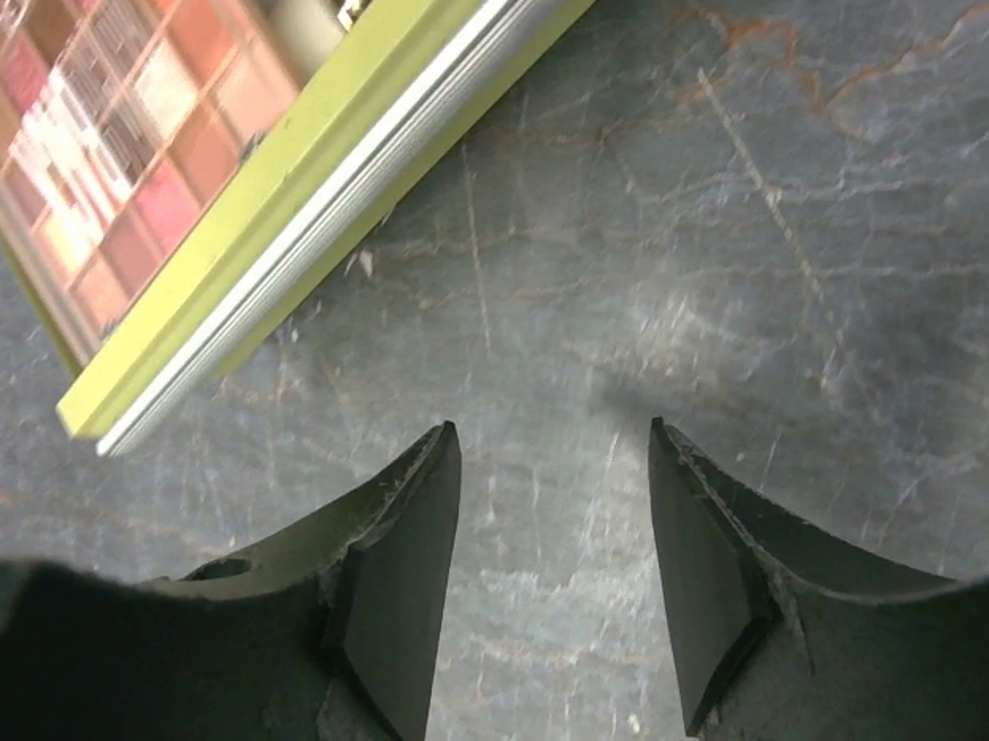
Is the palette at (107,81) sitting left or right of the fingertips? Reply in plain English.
Left!
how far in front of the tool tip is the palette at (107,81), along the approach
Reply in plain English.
0.076 m ahead.
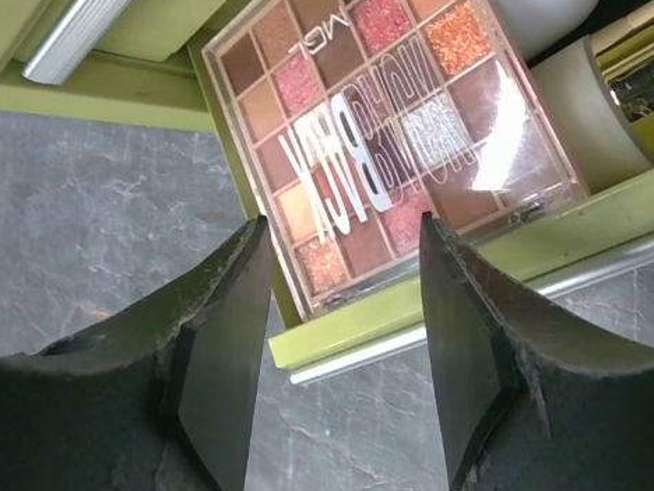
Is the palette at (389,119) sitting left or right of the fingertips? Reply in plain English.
Right!
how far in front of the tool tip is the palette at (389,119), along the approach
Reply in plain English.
0.041 m ahead.
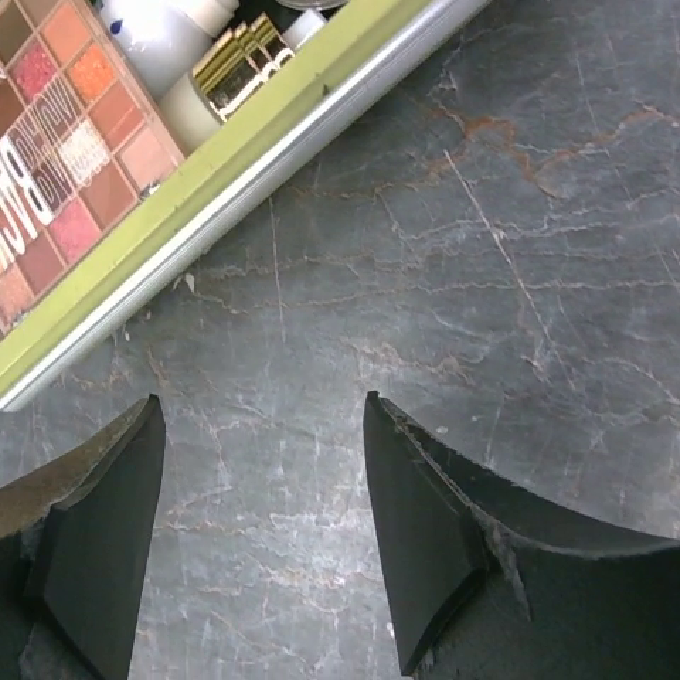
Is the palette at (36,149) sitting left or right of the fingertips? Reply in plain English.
Left!
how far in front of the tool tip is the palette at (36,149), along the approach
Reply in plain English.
0.110 m ahead.
